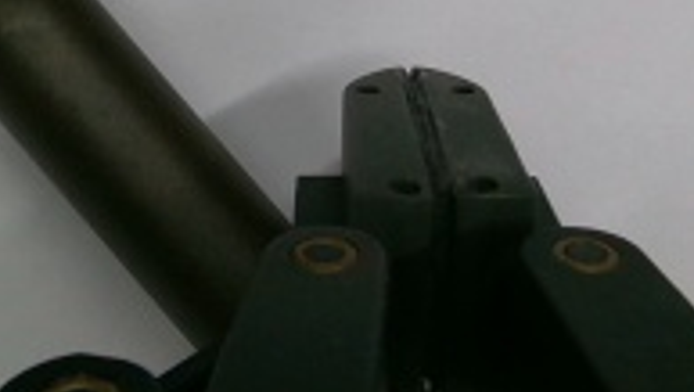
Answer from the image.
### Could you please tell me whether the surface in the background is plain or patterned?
The background surface is plain, with no visible pattern.

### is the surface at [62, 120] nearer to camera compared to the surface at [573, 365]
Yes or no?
No.

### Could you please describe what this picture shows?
A dark robotic gripper is seen up close over a plain pale surface, with a dark cylindrical object lying diagonally to its left.

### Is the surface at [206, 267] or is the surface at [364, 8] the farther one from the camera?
surface at [364, 8]

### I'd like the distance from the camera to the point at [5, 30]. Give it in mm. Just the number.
91

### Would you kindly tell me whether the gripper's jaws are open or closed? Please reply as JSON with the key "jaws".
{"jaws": "closed"}

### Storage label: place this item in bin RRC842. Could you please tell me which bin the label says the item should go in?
Bin RRC842

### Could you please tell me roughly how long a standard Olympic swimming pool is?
50 metres

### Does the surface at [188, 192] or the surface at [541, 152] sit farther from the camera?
surface at [541, 152]

